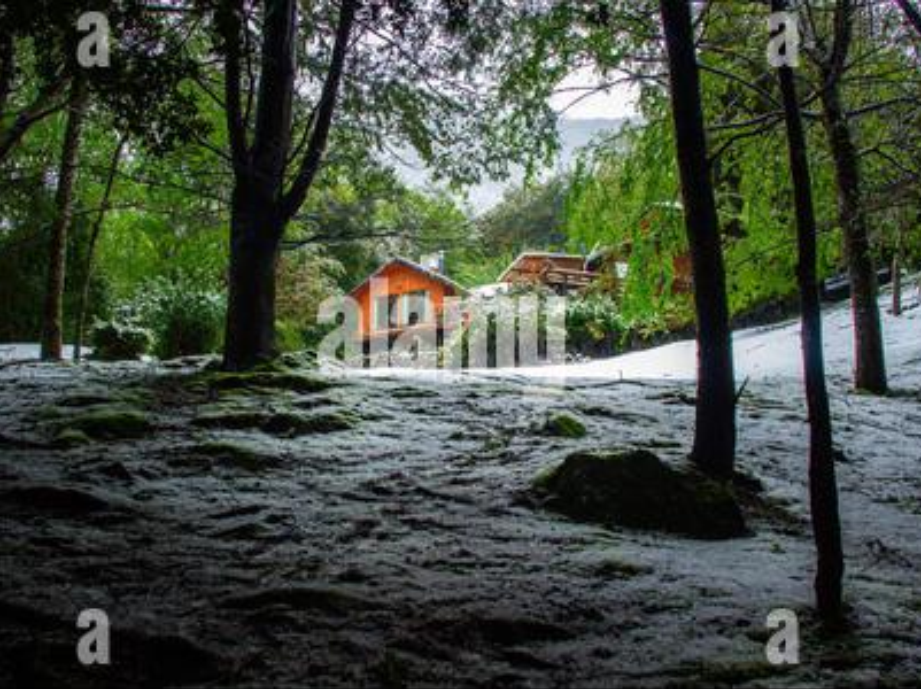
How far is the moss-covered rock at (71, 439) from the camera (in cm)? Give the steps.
Edges: (53, 440), (88, 436)
Actual size ≈ 27.0 cm
Apparent size = √((88 − 53)² + (440 − 436)²) = 35 px
Focal length ≈ 690 px
Distance from the camera = focal length × actual size ÷ apparent size = 690 × 27.0 ÷ 35 = 532.3 cm
